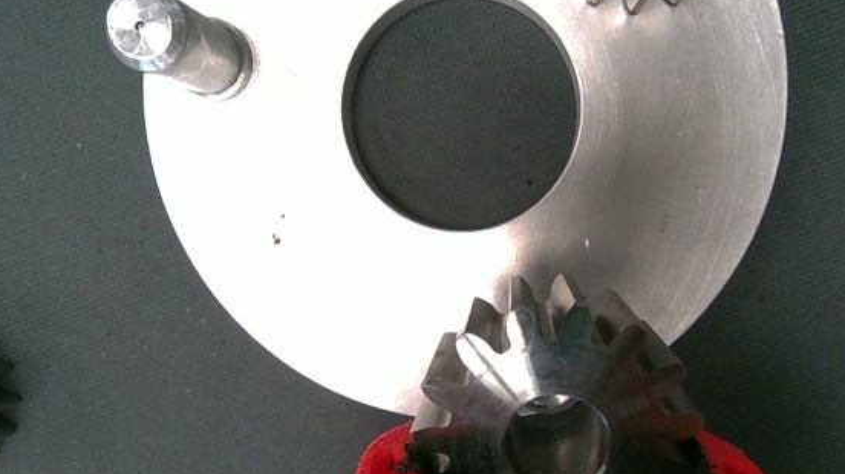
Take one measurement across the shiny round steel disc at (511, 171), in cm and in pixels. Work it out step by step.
Real size ~ 13.5 cm
Edge pixels: (156, 171), (775, 171)
Apparent size = 775 - 156 = 619 px
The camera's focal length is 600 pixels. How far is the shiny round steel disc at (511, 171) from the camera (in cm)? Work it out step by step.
Distance from the camera = focal length * real size / apparent size = 600 * 13.5 / 619 = 13.1 cm
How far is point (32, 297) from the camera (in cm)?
13.9
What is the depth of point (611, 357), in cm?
8.3
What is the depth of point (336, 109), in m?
0.128
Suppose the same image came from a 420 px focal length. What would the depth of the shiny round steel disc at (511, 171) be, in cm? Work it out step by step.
Distance from the camera = focal length * real size / apparent size = 420 * 13.5 / 619 = 9.2 cm
